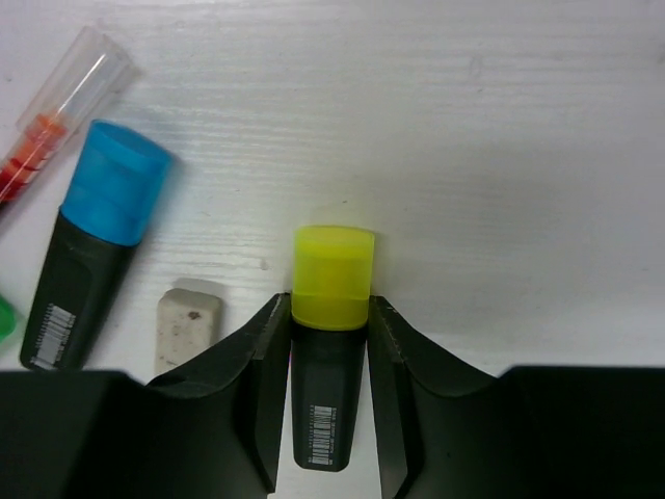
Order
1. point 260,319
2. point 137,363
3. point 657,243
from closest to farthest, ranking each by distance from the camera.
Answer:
point 260,319, point 657,243, point 137,363

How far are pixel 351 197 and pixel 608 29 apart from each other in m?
0.09

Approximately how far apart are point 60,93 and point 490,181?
0.14 m

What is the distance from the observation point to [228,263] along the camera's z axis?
14.9 cm

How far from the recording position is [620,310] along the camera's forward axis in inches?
5.77

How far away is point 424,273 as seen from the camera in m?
0.15

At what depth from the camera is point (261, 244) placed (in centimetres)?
14.5

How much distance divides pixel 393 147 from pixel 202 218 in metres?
0.07

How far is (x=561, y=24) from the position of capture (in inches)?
4.55

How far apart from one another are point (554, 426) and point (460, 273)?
118 mm

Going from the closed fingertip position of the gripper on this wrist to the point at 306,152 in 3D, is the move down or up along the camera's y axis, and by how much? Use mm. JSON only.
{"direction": "up", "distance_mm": 52}

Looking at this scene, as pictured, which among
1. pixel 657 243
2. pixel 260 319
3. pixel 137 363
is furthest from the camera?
pixel 137 363

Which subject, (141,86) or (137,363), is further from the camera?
(137,363)

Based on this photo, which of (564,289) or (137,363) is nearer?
(564,289)

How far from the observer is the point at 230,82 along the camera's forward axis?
0.13 metres

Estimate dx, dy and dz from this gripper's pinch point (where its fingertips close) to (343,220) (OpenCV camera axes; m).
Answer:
(0.005, -0.030, -0.009)

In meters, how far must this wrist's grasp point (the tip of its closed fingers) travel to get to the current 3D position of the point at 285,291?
0.02

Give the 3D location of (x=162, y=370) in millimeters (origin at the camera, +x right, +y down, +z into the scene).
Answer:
(-63, 47, 155)

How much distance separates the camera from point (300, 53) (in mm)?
122

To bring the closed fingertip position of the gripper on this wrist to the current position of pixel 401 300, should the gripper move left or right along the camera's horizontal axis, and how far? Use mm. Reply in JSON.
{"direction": "right", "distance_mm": 27}

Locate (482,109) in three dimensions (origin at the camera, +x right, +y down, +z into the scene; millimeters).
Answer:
(47, -42, 125)

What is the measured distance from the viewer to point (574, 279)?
0.14 m

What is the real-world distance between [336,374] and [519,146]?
0.10 meters

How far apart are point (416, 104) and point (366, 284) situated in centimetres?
5.9

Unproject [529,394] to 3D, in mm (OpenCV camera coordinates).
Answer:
(16, 12, 33)

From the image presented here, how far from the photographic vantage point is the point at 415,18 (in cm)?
11.7

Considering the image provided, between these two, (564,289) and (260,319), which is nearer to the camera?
(260,319)
